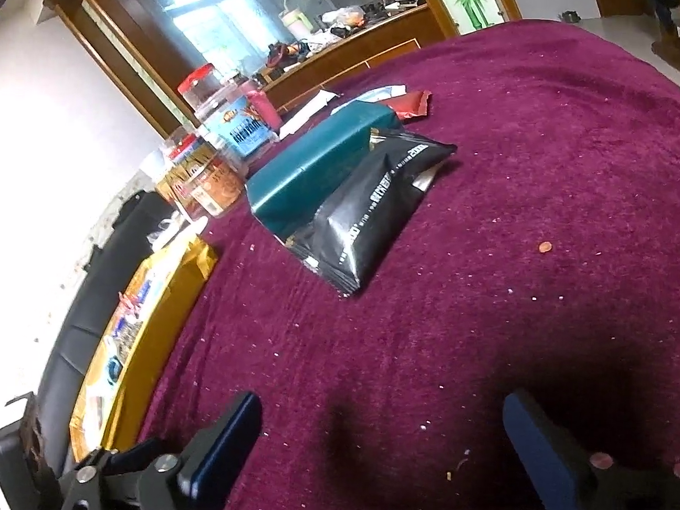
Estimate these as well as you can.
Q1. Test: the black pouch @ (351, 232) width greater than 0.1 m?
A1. No.

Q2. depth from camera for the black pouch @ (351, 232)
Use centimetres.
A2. 19.0

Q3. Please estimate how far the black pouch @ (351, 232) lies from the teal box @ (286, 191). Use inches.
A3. 3.5

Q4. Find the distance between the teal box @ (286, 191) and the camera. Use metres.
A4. 0.239

